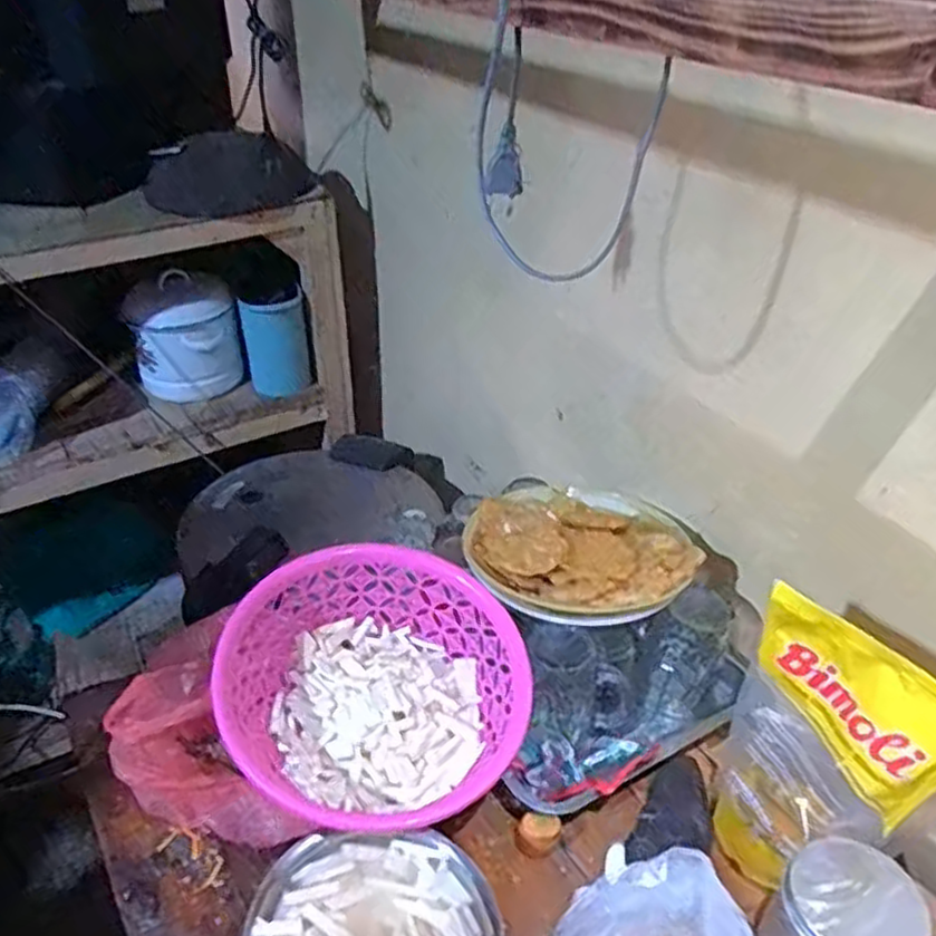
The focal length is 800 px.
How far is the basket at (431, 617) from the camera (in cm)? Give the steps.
Opposite edges: (210, 687), (533, 687)
Actual size ~ 28.3 cm
Size in the image = 533 - 210 = 323 px
Distance = focal length * actual size / size in the image = 800 * 28.3 / 323 = 70.1 cm
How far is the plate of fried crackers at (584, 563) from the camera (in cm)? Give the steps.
Opposite edges: (462, 536), (700, 570)
Actual size ~ 23.7 cm
Size in the image = sqrt((700 - 462)**2 + (570 - 536)**2) = 240 px
Distance = focal length * actual size / size in the image = 800 * 23.7 / 240 = 79.0 cm
